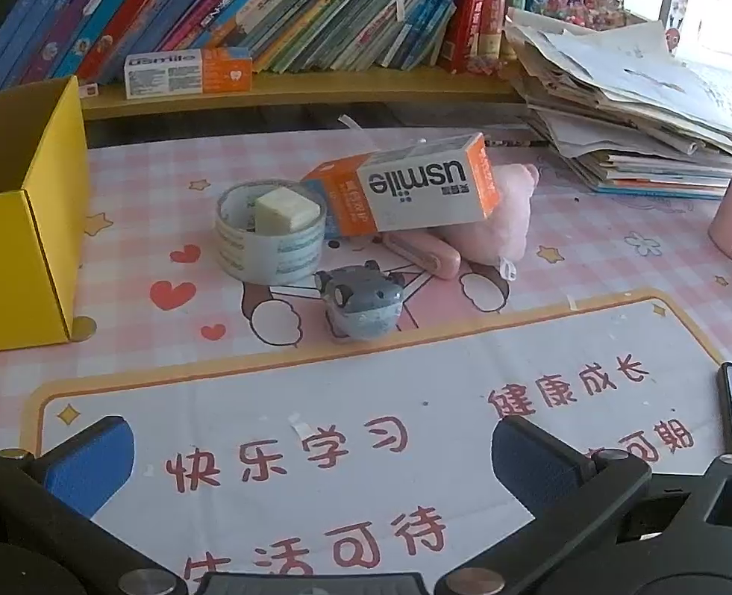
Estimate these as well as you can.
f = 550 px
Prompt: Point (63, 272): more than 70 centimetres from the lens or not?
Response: No

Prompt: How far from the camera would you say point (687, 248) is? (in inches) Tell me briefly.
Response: The distance from the camera to point (687, 248) is 20.8 inches.

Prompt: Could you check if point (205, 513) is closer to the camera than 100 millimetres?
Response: No

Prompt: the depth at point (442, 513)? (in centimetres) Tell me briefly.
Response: Relative to the camera, point (442, 513) sits at a depth of 28.2 centimetres.

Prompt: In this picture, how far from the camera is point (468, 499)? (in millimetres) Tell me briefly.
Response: Point (468, 499) appears at a camera distance of 291 millimetres.

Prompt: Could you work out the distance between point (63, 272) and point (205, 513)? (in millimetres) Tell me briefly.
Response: The distance of point (63, 272) from point (205, 513) is about 188 millimetres.

